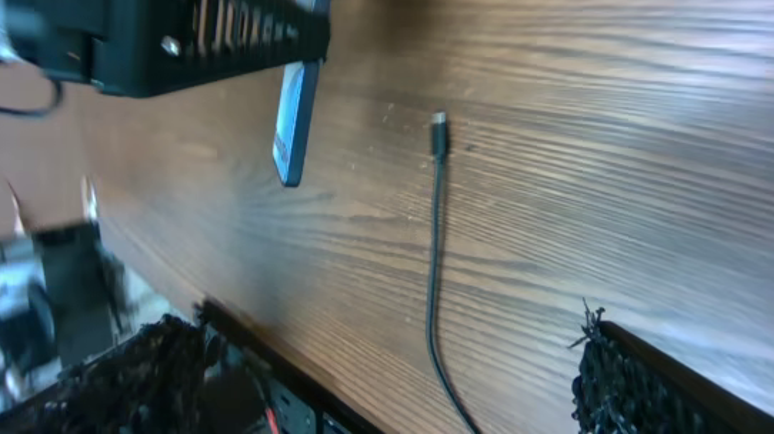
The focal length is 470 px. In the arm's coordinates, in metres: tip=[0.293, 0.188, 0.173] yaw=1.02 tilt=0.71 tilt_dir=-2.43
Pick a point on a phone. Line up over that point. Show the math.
Phone: at (300, 77)
Spot straight below the gripper: (629, 181)
Offset right in the image ≈ -0.123 m
Offset up in the image ≈ 0.050 m
Image right, in the arm's axes = (cos(yaw), sin(yaw)) = (cos(1.02), sin(1.02)) = (0.523, 0.852)
Image up, in the arm's axes = (-sin(yaw), cos(yaw)) = (-0.852, 0.523)
Move = offset right * image right + offset up * image up = -0.123 * (0.523, 0.852) + 0.050 * (-0.852, 0.523) = (-0.107, -0.079) m
Goal = tip + move = (0.293, 0.188) + (-0.107, -0.079) = (0.186, 0.109) m
Length of the move = sqrt((-0.107)^2 + (-0.079)^2) = 0.133 m
Already lined up (within 0.02 m)? 0.133 >= 0.02, so no
